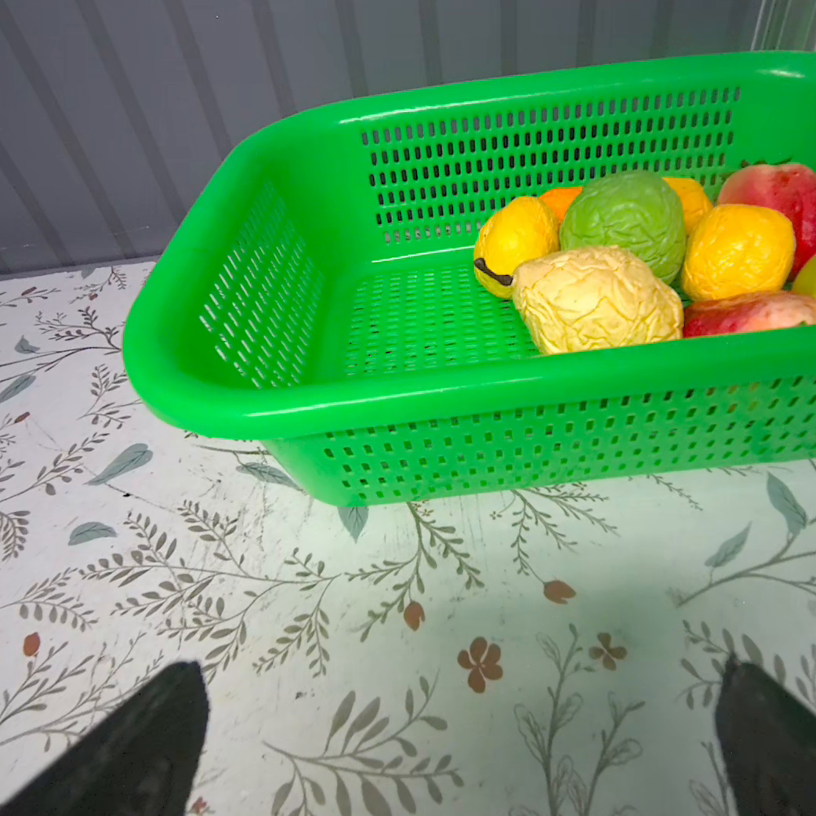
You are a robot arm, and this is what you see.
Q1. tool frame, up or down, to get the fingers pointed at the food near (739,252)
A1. up

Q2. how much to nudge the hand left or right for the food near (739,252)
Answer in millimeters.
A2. 144 millimeters right

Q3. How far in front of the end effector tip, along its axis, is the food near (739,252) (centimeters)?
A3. 20.7 centimeters

